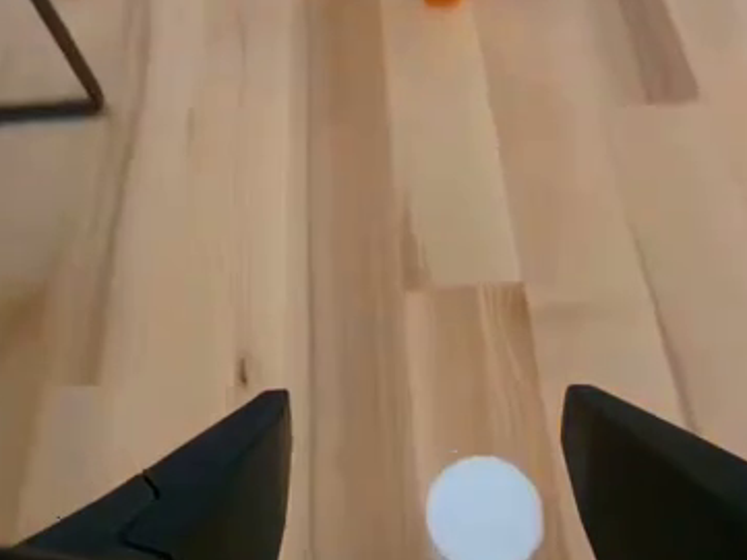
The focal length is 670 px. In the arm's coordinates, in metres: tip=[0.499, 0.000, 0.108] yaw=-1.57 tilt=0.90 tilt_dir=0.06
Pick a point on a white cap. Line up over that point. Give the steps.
White cap: at (485, 503)
Spot straight below the gripper: (427, 497)
Error right in the picture ≈ 0.013 m
Error up in the picture ≈ -0.001 m
Picture right, in the arm's axes = (cos(yaw), sin(yaw)) = (cos(-1.57), sin(-1.57)) = (0.001, -1.000)
Picture up, in the arm's axes = (-sin(yaw), cos(yaw)) = (1.000, 0.001)
Move = error right × picture right + error up × picture up = 0.013 × (0.001, -1.000) + (-0.001) × (1.000, 0.001) = (-0.001, -0.013) m
Goal = tip + move = (0.499, 0.000) + (-0.001, -0.013) = (0.498, -0.013) m
Length of the move = √((-0.001)² + (-0.013)²) = 0.013 m
Lined up already (within 0.02 m)? 0.013 < 0.02, so yes
